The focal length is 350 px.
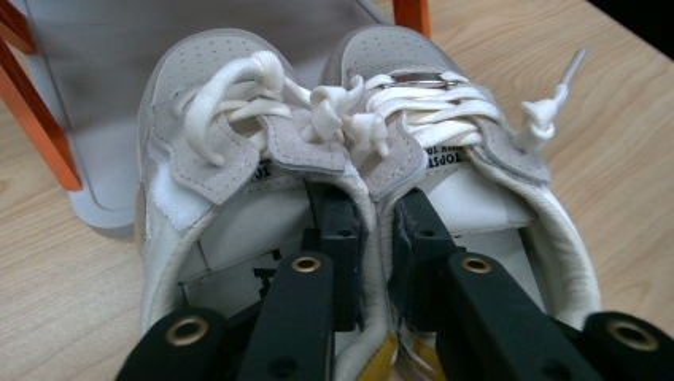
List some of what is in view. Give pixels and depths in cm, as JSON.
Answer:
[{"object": "orange leg", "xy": [35, 119], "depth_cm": 15.4}]

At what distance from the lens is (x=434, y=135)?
0.315 feet

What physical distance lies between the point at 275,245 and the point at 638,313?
0.215 m

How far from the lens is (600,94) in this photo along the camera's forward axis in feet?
0.932

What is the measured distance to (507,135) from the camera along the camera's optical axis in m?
0.099

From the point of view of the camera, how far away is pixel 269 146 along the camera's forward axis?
0.087 meters

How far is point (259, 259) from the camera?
0.313ft

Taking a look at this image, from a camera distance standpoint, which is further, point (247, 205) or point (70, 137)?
point (70, 137)

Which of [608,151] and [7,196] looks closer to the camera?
[7,196]

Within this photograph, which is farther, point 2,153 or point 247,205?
point 2,153

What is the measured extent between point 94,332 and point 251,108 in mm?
136

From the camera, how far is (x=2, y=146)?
0.190 meters

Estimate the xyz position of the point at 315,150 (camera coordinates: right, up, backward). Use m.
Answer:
(-0.006, 0.011, -0.090)

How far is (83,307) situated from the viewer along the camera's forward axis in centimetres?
15.7

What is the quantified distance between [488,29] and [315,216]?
29.8 cm

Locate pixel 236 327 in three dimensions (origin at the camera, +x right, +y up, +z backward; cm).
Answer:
(-1.9, -2.6, -6.4)

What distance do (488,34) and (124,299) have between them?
1.099 feet

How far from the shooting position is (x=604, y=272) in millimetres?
202
